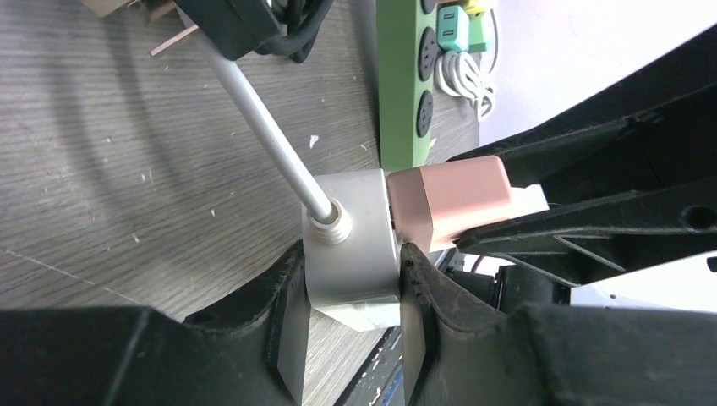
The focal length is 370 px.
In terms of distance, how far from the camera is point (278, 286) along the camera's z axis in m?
0.095

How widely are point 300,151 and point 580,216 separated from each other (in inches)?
5.61

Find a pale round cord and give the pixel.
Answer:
(263, 127)

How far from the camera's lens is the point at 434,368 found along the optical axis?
0.072 meters

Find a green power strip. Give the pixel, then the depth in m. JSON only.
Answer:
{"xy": [397, 111], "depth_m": 0.267}

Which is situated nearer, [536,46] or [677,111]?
[677,111]

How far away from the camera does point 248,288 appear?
0.094m

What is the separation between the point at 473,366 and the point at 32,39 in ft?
0.448

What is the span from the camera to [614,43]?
55.9 centimetres

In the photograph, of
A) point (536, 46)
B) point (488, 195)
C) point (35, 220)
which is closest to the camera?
point (35, 220)

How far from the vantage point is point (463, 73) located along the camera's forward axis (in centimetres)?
40.4

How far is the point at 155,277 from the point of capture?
0.452 feet

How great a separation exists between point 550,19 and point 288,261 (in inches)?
25.97

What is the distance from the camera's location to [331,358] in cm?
26.0

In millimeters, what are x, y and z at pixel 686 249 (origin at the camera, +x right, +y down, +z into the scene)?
(130, 18, 144)

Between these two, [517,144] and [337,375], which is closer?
[517,144]

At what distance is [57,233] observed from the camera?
10.9cm

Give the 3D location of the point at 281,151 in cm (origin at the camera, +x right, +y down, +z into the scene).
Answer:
(-2.1, -1.4, 9.8)

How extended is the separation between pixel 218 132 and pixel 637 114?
172 millimetres
